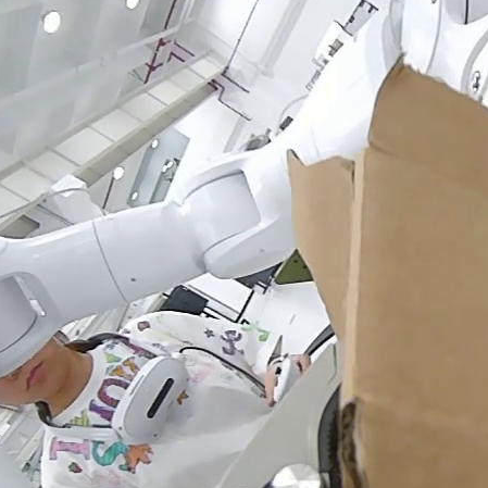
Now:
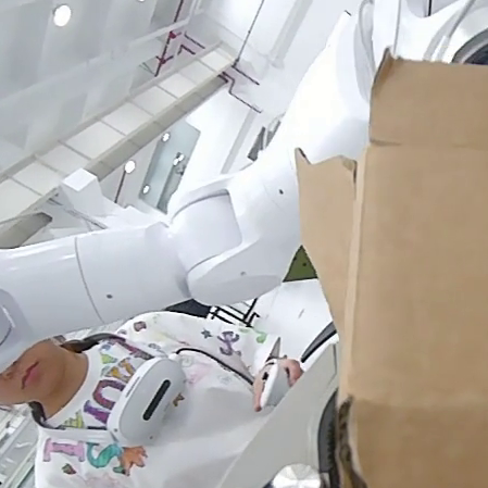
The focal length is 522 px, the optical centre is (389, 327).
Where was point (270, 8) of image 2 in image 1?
[259, 16]
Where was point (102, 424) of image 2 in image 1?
[107, 422]
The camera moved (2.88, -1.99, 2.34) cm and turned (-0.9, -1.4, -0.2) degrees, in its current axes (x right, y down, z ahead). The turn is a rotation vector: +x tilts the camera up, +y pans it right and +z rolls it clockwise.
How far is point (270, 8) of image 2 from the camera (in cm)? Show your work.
In image 1: (259, 16)
Lens distortion: small
Without the rotation = (259, 16) rotated by (0.9, 1.4, 0.2) degrees = (272, 6)
Shift in x = 272 - 270 = 2 px, too small to triangulate
Depth by eye: about 587.8 cm
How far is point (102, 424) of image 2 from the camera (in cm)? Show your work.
In image 1: (107, 422)
Lens distortion: too large to triangulate
Depth by eye: about 82.3 cm
